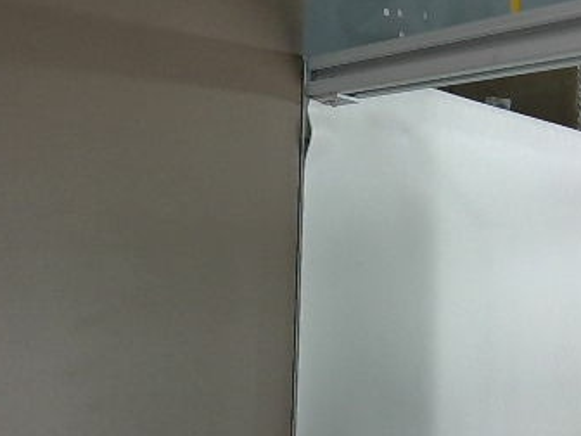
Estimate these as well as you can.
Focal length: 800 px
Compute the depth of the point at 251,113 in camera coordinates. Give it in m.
0.538 meters
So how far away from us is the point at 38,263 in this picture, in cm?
43.2 centimeters
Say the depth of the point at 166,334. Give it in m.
0.489 meters
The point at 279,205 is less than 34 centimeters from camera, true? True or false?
false
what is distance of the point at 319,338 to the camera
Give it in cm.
57.8 centimeters
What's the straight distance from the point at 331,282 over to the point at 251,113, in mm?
141 millimeters
